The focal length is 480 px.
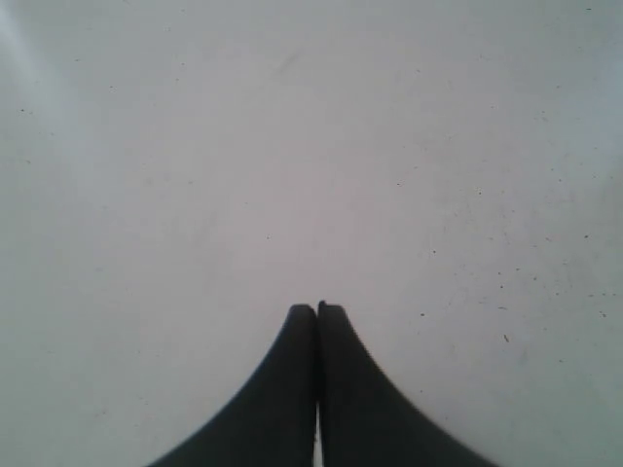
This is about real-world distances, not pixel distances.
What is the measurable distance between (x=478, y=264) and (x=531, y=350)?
5.2 centimetres

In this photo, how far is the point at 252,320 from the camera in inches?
9.61

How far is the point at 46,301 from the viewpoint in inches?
10.13

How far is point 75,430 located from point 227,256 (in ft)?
0.356

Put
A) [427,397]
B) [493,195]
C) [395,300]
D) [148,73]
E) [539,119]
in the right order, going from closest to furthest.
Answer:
[427,397]
[395,300]
[493,195]
[539,119]
[148,73]

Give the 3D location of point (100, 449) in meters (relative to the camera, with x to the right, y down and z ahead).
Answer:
(-0.088, 0.101, 0.205)

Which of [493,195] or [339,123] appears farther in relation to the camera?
[339,123]

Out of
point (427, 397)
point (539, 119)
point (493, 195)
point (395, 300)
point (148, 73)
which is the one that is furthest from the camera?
point (148, 73)

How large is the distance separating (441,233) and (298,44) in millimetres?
245

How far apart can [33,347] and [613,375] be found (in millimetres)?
275

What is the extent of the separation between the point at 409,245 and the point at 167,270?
0.137 metres

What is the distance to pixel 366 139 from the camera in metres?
0.340

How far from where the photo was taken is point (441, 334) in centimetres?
23.5

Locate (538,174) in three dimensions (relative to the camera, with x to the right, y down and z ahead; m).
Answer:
(0.146, -0.024, 0.308)

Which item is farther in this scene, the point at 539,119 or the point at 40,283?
the point at 539,119

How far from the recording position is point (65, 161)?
336mm

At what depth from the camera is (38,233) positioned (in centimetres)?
29.1

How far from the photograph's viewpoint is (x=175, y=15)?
0.490m

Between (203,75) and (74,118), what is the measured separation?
0.354 feet

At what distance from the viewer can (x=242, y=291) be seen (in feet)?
0.842

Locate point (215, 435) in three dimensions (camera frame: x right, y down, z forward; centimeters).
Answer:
(-1.4, 3.3, 7.0)

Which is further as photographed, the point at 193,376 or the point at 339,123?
the point at 339,123

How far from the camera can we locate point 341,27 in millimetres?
455
